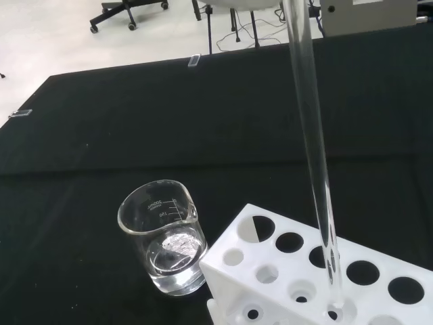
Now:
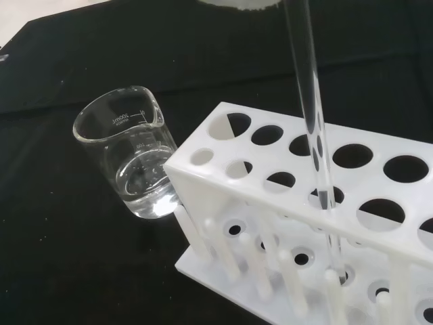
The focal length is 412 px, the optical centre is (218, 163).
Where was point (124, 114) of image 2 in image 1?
[158, 200]
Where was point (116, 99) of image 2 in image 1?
[152, 189]
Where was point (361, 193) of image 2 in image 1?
[370, 309]
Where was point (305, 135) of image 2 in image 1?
[321, 247]
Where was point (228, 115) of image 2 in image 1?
[253, 217]
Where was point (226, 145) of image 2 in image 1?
[254, 248]
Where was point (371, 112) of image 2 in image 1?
[371, 208]
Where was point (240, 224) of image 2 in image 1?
[258, 309]
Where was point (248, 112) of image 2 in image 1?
[272, 216]
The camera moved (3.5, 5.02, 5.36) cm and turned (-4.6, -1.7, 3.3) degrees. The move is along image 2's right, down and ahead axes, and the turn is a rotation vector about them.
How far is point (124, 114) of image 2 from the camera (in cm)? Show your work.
Match in image 1: (158, 200)
Lens distortion: small
Without the rotation = (158, 200) rotated by (4.6, 1.7, -3.3) degrees = (172, 170)
Parallax in y = 170 - 114 = 56 px
Pixels from centre = 170 - 163 = 7 px
Depth = (focal length * move down - pixels from centre * move ahead) / parallax = (412 * 5.02 - 7 * 5.36) / 56 = (2068.24 - 37.52) / 56 = 2030.72 / 56 = 36.3 cm
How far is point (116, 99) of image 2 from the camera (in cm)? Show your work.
Match in image 1: (152, 189)
Lens distortion: small
Without the rotation = (152, 189) rotated by (4.6, 1.7, -3.3) degrees = (165, 159)
Parallax in y = 159 - 99 = 60 px
Pixels from centre = 159 - 163 = -4 px
Depth = (focal length * move down - pixels from centre * move ahead) / parallax = (412 * 5.02 - (-4) * 5.36) / 60 = (2068.24 - (-21.44)) / 60 = 2089.68 / 60 = 34.8 cm
